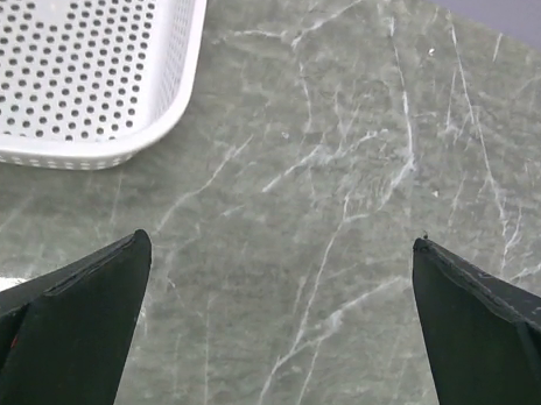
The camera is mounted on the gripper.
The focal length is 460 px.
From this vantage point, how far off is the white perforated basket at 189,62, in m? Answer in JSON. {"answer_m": 0.330}
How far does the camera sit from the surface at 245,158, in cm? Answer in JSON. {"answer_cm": 42.4}
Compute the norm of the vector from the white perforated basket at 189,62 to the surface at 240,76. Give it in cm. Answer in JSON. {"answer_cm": 12.9}
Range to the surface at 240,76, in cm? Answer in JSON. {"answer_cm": 45.3}
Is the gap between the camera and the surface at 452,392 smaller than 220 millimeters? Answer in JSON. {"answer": true}
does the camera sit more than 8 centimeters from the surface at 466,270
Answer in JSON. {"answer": true}
